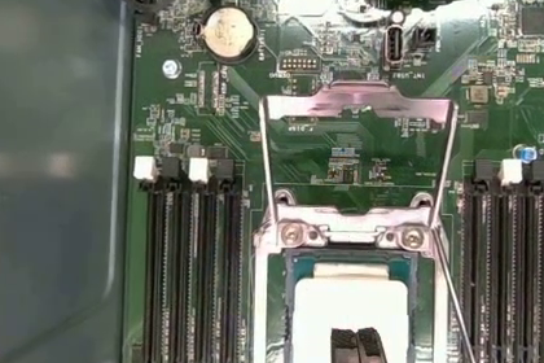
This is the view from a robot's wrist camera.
The real-world width of the coin battery is close to 2 centimetres.
The coin battery appears at a camera distance of 20 centimetres.
The cpu cover has a depth from the camera of 20 centimetres.
